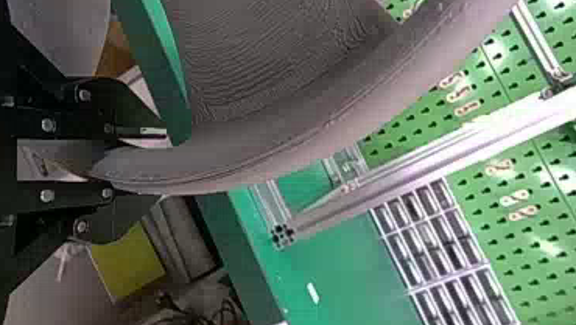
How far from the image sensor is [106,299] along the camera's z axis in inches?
39.55

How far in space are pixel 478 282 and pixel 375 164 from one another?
17.13 inches

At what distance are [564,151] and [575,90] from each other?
2.921 feet

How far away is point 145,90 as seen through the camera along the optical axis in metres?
0.90

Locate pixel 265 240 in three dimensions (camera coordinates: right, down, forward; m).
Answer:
(-0.020, 0.068, 0.296)

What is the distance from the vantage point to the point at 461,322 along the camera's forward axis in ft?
2.85

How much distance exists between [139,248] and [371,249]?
0.82 m

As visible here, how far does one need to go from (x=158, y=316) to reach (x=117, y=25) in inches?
39.26

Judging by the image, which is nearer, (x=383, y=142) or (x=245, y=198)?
(x=245, y=198)

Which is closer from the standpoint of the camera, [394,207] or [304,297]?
[304,297]

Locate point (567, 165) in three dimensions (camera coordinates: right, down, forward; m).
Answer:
(0.791, 0.009, 0.916)

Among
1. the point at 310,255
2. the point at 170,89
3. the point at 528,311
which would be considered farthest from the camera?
the point at 528,311

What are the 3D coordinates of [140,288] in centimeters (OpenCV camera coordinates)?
(-47.7, 41.0, 110.2)

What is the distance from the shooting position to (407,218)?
90.7cm

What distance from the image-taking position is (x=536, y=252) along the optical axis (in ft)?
3.11

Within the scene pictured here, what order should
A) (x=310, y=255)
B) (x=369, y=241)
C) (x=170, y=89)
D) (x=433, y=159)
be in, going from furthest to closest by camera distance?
(x=369, y=241), (x=310, y=255), (x=170, y=89), (x=433, y=159)

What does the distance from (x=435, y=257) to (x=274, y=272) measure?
0.75 m

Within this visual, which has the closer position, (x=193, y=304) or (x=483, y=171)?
(x=193, y=304)

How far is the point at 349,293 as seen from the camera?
448mm

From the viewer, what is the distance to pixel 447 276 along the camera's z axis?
0.88 meters

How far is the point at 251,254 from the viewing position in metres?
0.27

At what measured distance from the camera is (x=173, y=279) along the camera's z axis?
1.23m

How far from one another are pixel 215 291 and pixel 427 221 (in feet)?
1.96
